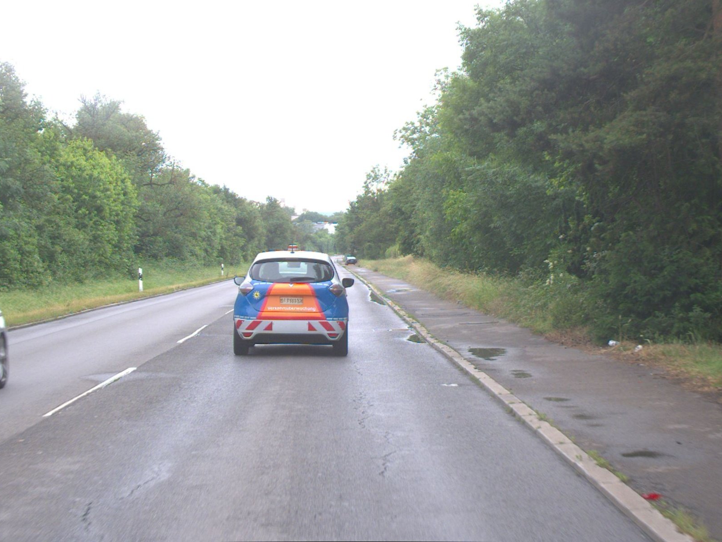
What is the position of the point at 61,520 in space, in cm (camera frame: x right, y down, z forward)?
(-171, 141, 879)

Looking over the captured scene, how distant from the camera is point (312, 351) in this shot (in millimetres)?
21871

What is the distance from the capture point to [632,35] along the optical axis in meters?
20.9

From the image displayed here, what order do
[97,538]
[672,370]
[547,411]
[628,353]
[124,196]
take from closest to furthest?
[97,538]
[547,411]
[672,370]
[628,353]
[124,196]

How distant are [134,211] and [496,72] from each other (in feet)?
147

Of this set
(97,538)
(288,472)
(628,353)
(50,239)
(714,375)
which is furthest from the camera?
(50,239)

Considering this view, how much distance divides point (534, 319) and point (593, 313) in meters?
6.39

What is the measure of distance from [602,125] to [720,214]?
2135mm

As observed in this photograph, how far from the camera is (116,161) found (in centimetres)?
7570

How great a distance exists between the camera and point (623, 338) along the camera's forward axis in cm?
2185

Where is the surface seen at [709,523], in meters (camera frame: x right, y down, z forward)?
(1.88, 1.35, 8.38)

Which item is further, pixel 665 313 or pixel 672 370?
pixel 665 313

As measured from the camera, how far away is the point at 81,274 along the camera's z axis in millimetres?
62745

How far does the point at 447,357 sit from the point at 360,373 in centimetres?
366

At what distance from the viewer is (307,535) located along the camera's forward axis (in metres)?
8.39

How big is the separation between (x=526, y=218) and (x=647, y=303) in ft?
34.8

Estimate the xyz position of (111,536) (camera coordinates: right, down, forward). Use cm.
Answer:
(-135, 142, 834)

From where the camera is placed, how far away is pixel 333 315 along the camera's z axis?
71.6ft

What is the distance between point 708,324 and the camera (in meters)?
20.7

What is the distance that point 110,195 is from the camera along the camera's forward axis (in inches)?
2863

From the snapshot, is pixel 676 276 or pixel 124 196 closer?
pixel 676 276

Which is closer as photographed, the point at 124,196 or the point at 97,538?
the point at 97,538

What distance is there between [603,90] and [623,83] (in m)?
0.42
